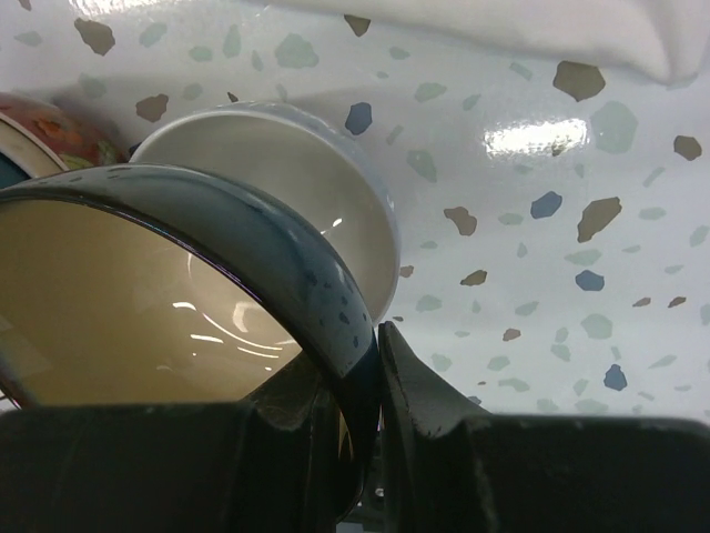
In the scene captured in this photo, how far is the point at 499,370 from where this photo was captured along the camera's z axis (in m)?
0.27

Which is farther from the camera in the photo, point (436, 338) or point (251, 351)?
point (436, 338)

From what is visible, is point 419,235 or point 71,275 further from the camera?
point 419,235

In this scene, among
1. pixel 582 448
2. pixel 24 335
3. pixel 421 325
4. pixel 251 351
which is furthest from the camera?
pixel 421 325

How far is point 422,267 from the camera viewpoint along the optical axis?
244mm

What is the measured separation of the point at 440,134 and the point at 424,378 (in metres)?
0.14

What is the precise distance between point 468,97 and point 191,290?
14.6cm

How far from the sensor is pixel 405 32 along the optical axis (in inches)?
7.25

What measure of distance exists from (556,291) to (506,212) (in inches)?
2.19

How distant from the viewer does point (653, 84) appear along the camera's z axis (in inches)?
7.04

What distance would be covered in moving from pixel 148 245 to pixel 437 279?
14.9 cm

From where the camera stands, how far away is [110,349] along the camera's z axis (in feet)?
0.54

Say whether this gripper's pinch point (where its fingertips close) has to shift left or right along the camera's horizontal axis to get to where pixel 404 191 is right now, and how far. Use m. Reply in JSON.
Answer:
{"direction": "right", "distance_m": 0.022}

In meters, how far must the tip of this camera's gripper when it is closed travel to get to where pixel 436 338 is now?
0.13

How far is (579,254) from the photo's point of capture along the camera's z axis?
8.80 inches

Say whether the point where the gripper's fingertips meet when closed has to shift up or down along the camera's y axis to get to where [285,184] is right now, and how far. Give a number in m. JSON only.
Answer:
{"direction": "up", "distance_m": 0.061}

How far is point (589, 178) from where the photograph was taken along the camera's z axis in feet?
0.67

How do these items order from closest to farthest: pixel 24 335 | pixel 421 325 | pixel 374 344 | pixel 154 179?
pixel 154 179 < pixel 374 344 < pixel 24 335 < pixel 421 325

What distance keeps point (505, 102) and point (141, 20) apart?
0.17m

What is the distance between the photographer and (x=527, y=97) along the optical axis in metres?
0.19

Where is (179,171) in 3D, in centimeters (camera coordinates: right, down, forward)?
(-4.0, -2.2, 9.4)

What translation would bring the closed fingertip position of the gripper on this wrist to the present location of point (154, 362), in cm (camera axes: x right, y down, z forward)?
(-8.2, 1.8, 2.4)

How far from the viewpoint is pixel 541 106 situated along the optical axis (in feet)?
0.62

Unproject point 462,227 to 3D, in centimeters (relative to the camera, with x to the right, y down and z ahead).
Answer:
(5.1, -2.4, 22.7)

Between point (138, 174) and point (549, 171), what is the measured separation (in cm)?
17.9

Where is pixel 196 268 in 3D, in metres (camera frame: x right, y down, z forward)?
(-0.067, -0.002, 0.174)
